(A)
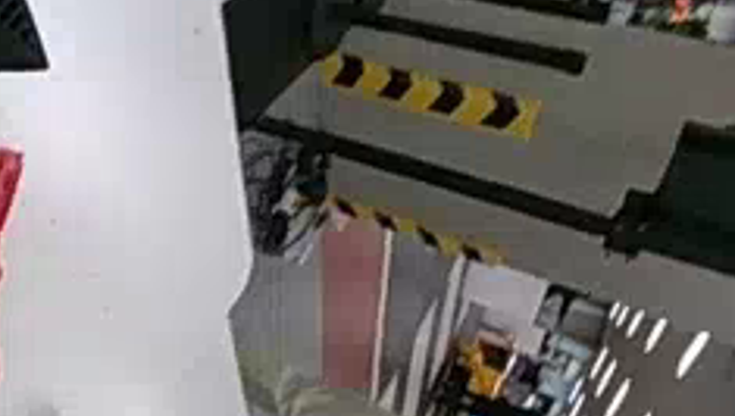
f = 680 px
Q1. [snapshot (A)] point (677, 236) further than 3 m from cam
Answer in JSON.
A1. {"result": false}

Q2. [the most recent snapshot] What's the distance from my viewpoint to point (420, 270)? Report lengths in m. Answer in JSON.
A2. {"result_m": 5.64}

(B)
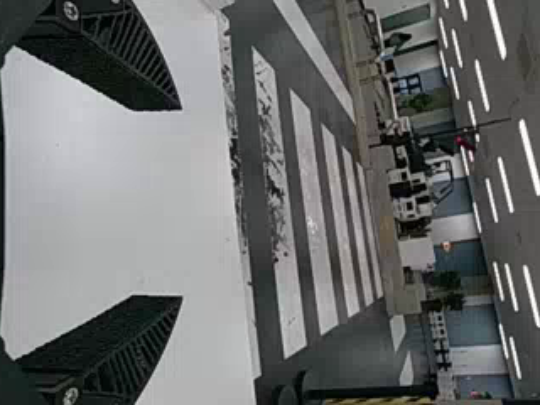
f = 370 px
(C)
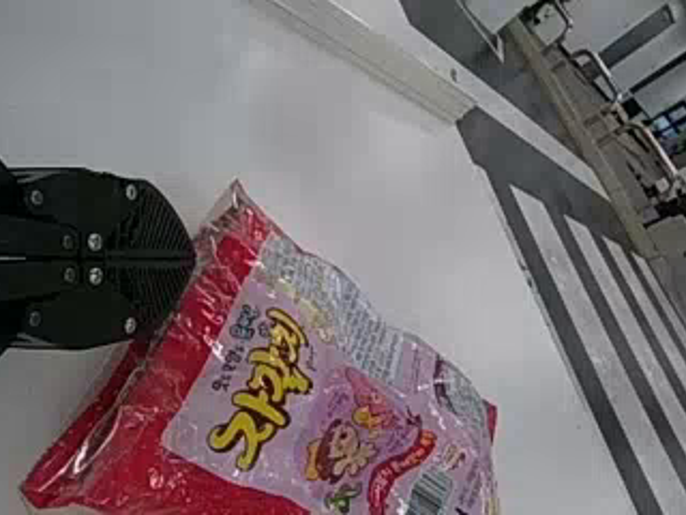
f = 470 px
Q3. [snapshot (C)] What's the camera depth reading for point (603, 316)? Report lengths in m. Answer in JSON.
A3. {"result_m": 3.36}

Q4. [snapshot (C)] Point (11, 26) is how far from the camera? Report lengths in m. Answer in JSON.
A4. {"result_m": 0.27}

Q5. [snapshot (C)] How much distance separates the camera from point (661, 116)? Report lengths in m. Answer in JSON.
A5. {"result_m": 12.71}

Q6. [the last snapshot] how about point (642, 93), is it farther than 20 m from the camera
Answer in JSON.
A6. {"result": false}

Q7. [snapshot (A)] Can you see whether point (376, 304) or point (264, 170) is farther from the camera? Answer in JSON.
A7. {"result": "point (376, 304)"}

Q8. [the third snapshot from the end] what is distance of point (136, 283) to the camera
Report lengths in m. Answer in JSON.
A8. {"result_m": 0.54}

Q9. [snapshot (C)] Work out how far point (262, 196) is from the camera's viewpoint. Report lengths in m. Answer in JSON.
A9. {"result_m": 0.33}

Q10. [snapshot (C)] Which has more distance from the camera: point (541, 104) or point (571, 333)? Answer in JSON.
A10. {"result": "point (541, 104)"}

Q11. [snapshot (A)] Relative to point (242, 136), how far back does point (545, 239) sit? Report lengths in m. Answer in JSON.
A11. {"result_m": 0.44}

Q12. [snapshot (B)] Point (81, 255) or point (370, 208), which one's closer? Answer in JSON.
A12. {"result": "point (81, 255)"}

